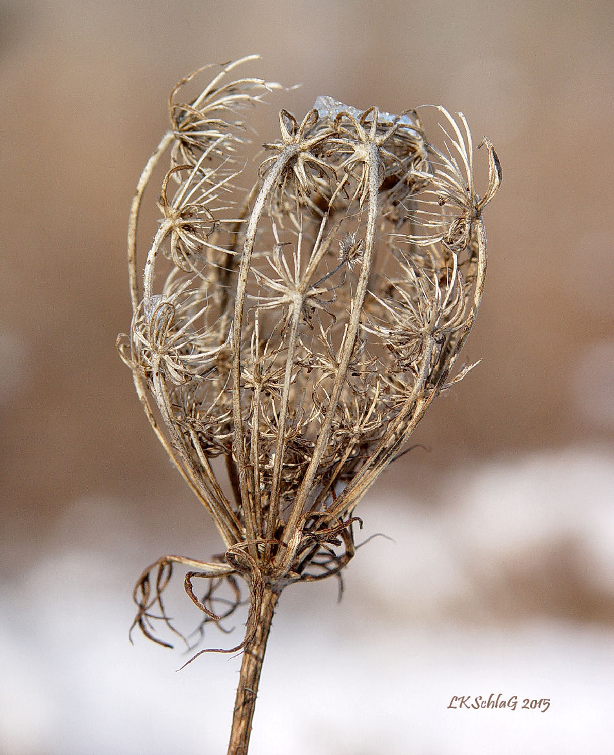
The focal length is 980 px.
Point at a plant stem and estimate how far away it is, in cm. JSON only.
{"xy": [251, 675], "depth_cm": 9.7}
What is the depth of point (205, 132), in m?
0.10
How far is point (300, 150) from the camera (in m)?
0.09
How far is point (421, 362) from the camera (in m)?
0.09
